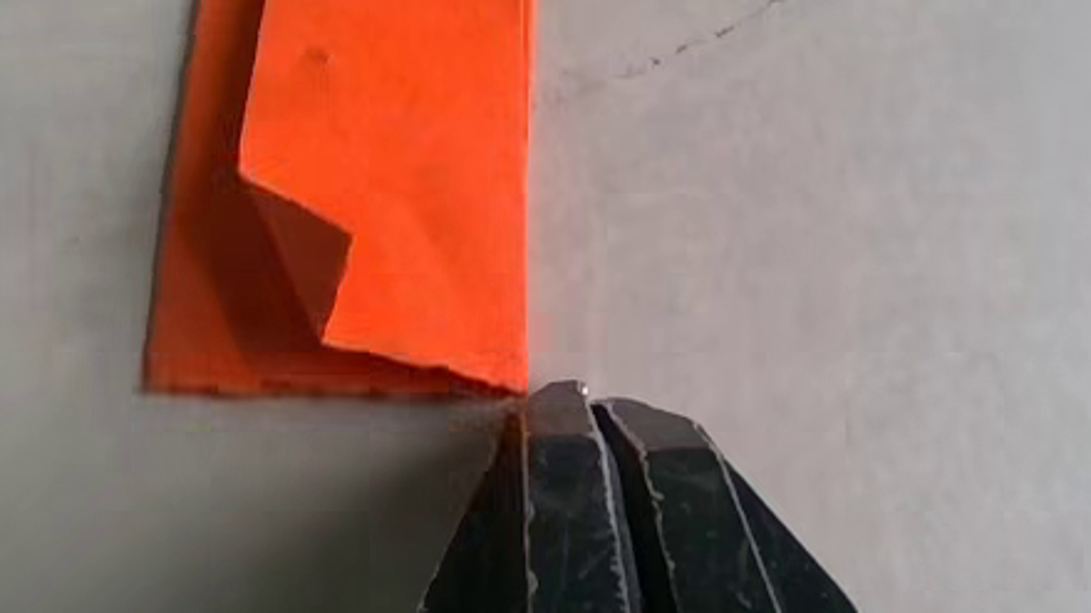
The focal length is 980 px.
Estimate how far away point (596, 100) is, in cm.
12.8
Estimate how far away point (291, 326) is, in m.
0.107
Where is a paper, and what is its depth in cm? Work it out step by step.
Position in the image: (360, 125)
Edge pixels: (191, 54), (530, 64)
Size in the image = sqrt((530 - 191)^2 + (64 - 54)^2) = 339 px
Real size: about 4.3 cm
Depth = focal length * real size / size in the image = 980 * 4.3 / 339 = 12.4 cm
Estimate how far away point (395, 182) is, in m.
0.113
